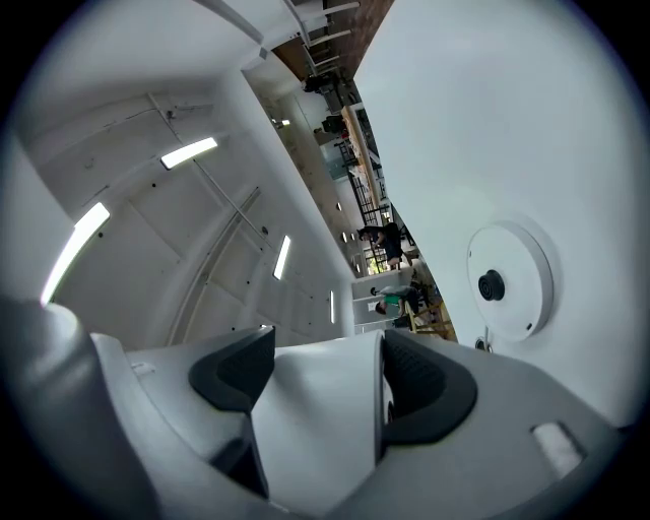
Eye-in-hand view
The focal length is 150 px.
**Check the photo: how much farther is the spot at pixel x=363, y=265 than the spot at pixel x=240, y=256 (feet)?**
10.9

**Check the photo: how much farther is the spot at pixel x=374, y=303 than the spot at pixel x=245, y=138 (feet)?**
9.6

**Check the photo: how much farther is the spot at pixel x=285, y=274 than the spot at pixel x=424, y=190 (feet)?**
13.2

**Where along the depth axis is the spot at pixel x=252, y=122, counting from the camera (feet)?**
8.3

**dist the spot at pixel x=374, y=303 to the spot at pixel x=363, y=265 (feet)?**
5.2

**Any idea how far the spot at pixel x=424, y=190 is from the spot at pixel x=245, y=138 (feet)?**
13.6

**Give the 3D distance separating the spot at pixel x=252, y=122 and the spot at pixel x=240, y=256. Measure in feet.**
9.7

